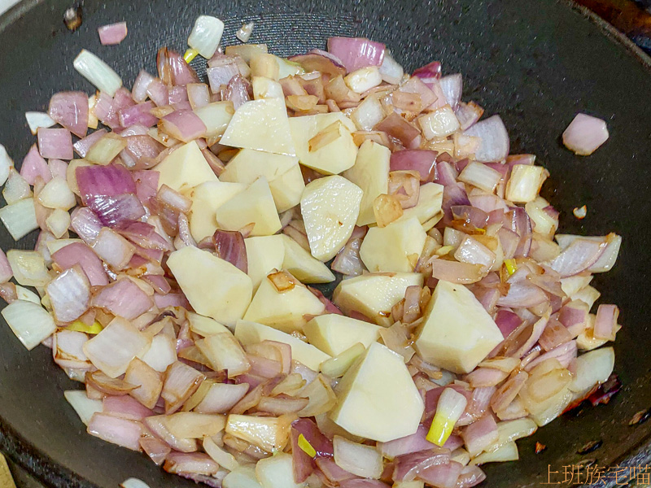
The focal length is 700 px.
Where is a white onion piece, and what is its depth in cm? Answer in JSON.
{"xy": [115, 347], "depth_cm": 26.3}
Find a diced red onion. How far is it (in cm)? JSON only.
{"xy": [123, 299], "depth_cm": 27.0}
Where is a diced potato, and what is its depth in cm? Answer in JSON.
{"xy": [378, 397], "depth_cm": 25.5}
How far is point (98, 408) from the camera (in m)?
0.27
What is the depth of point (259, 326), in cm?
27.4
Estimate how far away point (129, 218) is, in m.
0.29
